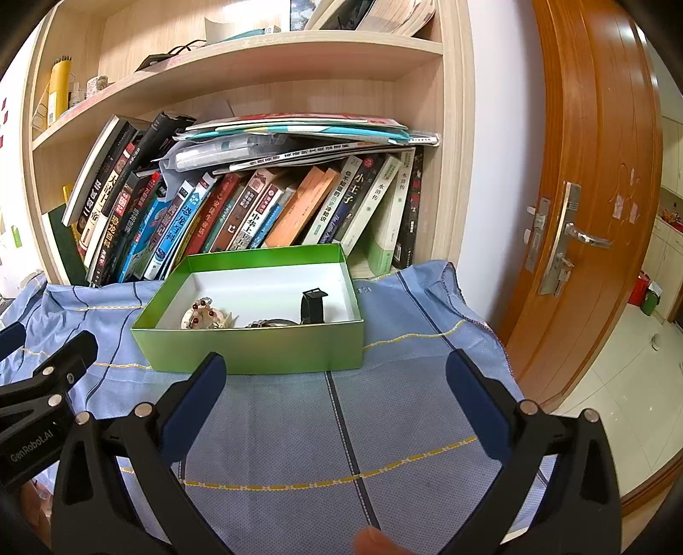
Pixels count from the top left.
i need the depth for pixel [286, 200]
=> 0.397 metres
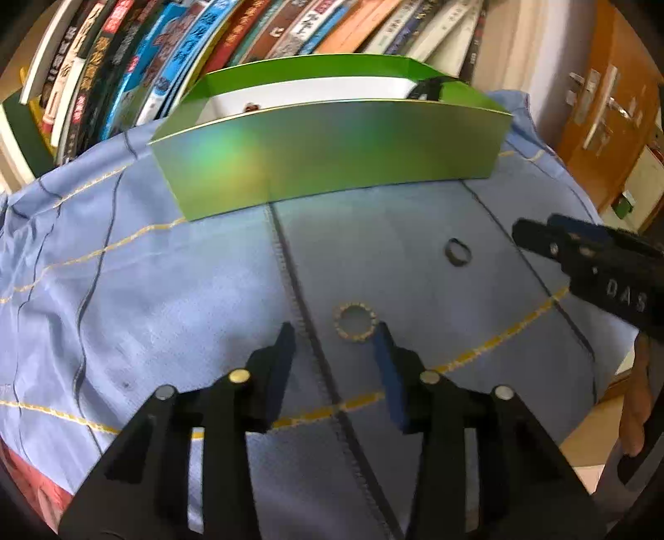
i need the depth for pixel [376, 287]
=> 0.145 metres
